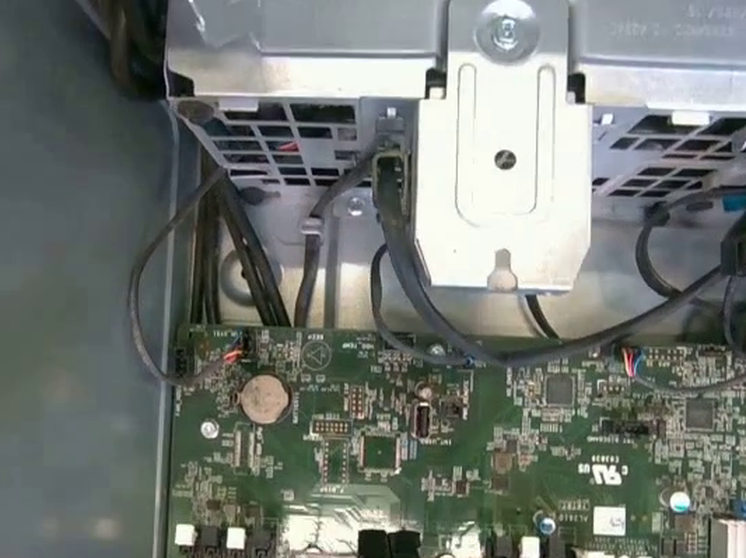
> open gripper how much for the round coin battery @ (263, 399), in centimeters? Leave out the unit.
2.0
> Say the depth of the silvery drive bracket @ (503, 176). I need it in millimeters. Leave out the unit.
153
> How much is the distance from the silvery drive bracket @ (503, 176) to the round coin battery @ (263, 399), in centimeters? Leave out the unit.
12.9
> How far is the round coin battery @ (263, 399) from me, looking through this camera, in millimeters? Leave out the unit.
228
